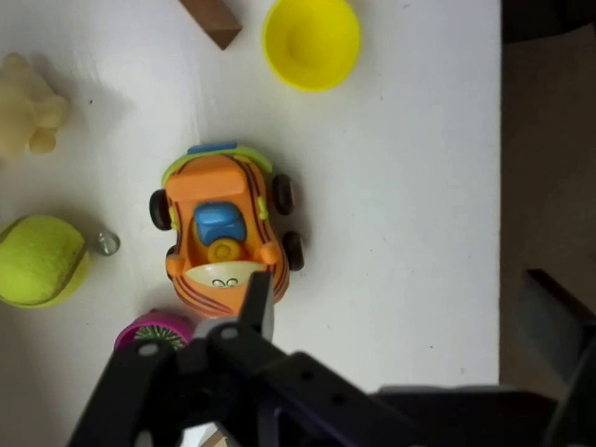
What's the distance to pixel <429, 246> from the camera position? 13.5 inches
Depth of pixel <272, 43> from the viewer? 10.9 inches
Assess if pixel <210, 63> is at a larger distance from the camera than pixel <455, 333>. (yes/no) no
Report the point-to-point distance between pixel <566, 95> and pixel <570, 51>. 3.3 inches
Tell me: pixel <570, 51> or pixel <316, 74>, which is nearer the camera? pixel <316, 74>
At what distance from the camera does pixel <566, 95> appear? 35.7 inches
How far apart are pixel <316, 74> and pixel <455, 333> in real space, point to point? 9.1 inches
